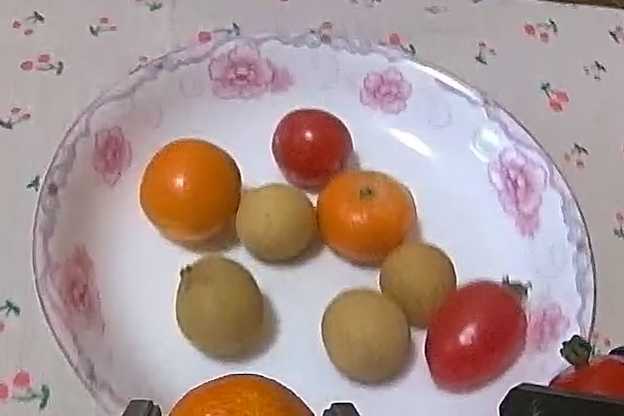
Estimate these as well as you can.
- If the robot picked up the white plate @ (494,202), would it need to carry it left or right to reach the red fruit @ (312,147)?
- left
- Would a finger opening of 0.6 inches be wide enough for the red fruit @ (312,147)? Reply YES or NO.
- NO
